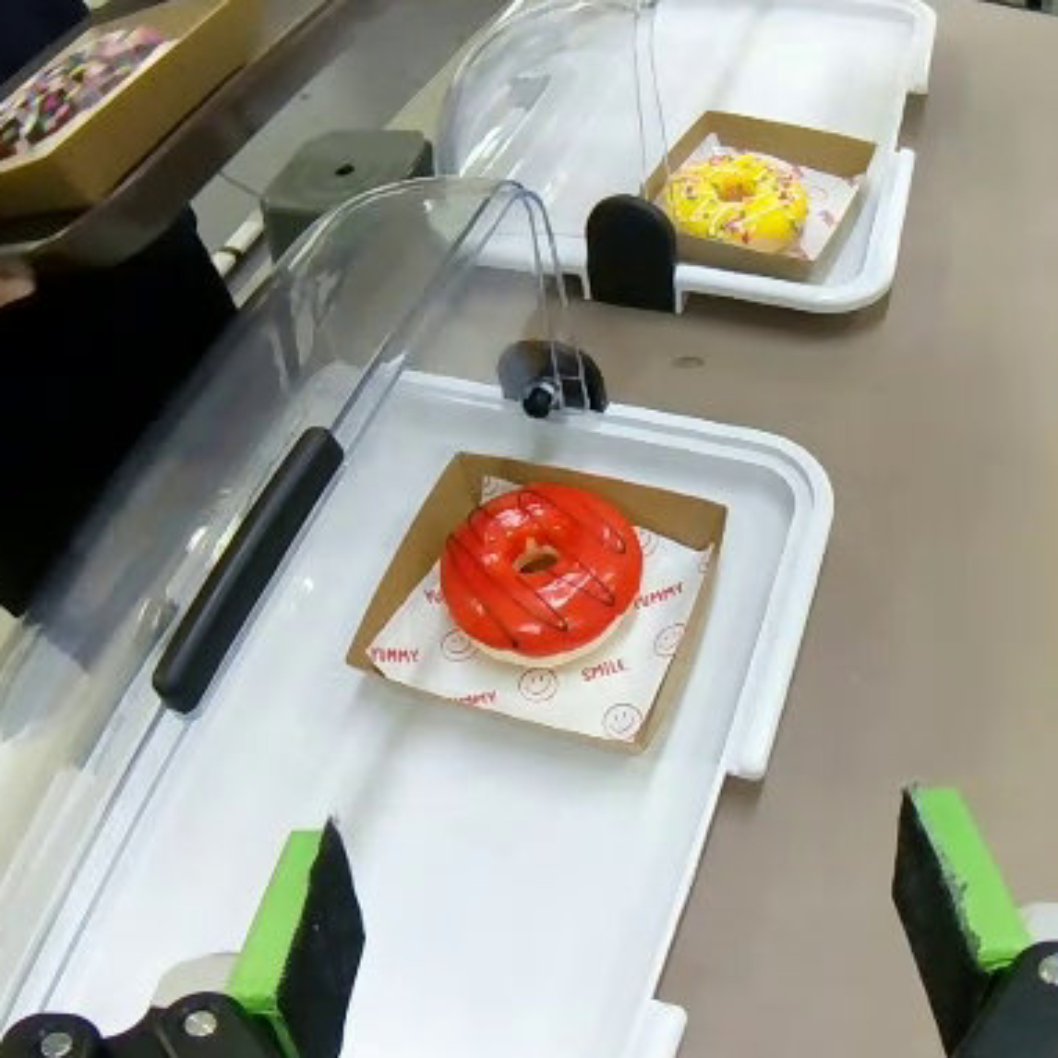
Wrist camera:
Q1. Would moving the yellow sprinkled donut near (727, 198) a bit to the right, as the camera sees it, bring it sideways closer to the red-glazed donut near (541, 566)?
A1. No.

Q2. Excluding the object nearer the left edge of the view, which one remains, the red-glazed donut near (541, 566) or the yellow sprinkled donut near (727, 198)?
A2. The yellow sprinkled donut.

